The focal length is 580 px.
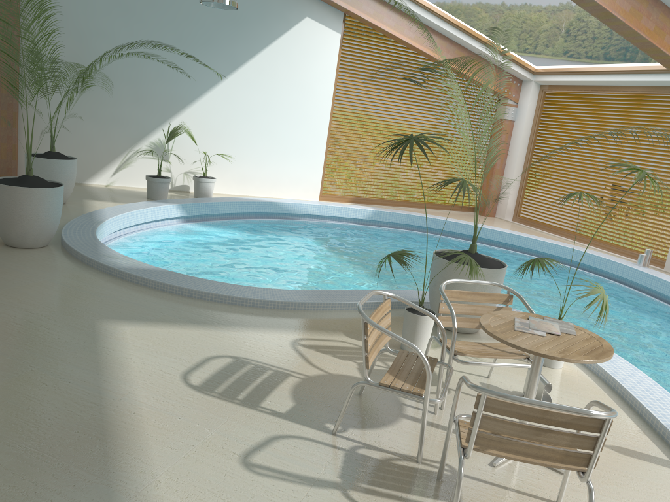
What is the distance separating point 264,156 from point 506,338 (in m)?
8.74

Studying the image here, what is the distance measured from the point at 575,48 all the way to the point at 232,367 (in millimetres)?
16381

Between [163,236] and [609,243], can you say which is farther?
[609,243]

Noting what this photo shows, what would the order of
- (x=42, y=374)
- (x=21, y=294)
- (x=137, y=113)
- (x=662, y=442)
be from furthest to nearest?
(x=137, y=113) → (x=21, y=294) → (x=662, y=442) → (x=42, y=374)

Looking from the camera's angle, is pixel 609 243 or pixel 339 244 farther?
pixel 609 243

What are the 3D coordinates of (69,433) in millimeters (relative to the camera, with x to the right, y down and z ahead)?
(-1320, 908, 2879)

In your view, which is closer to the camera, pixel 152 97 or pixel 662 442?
pixel 662 442

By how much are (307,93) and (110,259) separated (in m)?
6.56

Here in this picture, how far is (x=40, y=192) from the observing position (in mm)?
5656

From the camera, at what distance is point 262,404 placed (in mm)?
3432

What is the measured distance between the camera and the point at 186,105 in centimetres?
1031

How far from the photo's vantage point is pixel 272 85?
35.5ft

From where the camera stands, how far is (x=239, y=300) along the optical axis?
5.05 meters

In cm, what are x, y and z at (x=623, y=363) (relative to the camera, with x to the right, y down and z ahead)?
(236, 92, 476)

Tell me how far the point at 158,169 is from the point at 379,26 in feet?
16.4

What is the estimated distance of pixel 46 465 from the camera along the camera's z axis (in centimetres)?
262

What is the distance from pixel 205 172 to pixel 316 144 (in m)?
2.38

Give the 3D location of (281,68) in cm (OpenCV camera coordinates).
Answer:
(-99, -340, 1083)

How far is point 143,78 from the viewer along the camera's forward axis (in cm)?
992

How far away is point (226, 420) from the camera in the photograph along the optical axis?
3.20 meters

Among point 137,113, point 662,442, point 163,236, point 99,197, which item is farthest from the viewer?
point 137,113

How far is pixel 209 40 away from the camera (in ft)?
33.4

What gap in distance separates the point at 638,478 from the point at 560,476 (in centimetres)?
48
